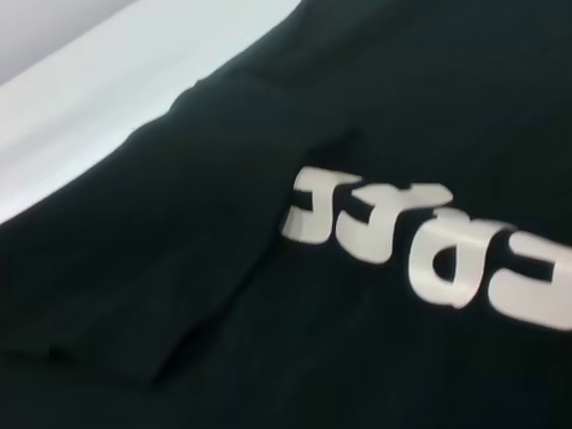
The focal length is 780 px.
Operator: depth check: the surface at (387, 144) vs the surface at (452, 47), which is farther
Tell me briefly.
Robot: It's the surface at (452, 47).
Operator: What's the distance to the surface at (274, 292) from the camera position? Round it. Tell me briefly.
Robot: I'd estimate 30 cm.
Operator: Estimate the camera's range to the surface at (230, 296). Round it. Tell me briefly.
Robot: Somewhere near 30 cm.
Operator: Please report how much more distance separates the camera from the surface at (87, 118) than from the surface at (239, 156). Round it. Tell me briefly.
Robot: I'd say 19 cm.
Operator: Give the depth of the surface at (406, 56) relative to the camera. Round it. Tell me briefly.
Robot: I'd say 42 cm.
